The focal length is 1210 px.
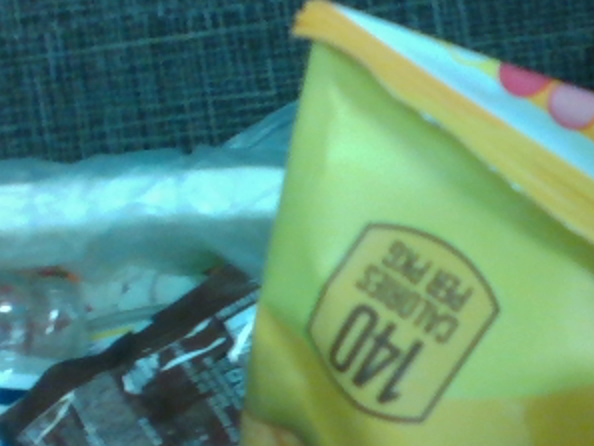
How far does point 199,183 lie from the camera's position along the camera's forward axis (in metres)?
0.338

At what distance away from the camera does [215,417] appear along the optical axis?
0.363 metres

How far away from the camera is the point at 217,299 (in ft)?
1.191

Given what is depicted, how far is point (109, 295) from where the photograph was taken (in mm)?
403

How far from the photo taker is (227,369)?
36.2cm

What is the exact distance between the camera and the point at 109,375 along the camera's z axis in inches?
14.37

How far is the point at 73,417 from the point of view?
0.366m

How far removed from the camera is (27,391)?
1.228ft

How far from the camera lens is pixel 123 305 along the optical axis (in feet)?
1.321
